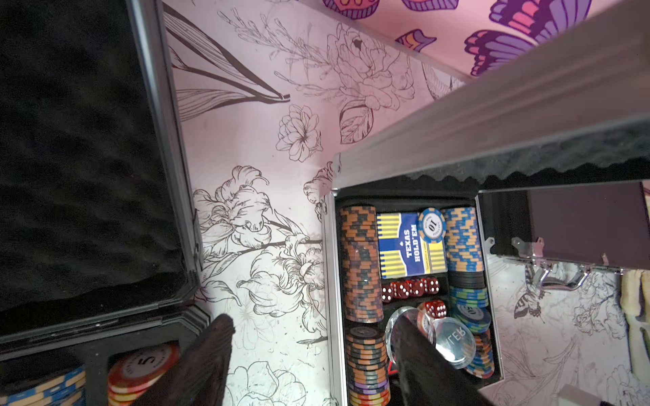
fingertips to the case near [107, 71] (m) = 0.10 left, 0.09 up, 0.06 forward
